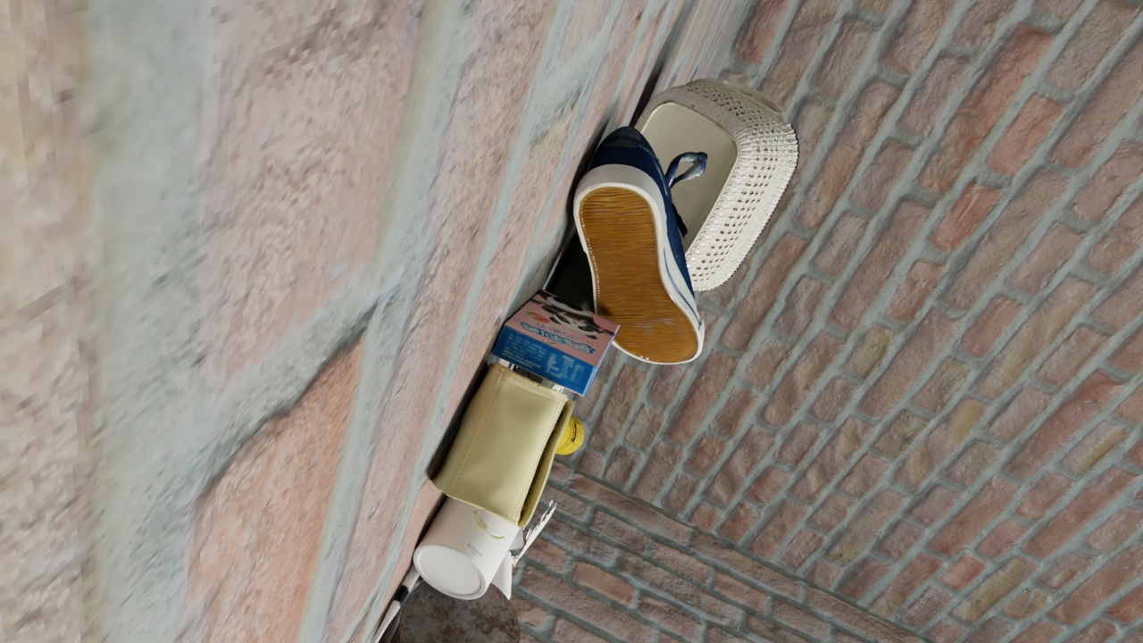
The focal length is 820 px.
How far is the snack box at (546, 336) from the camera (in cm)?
75.0
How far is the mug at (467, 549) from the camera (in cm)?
83.2
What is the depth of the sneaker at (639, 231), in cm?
81.5
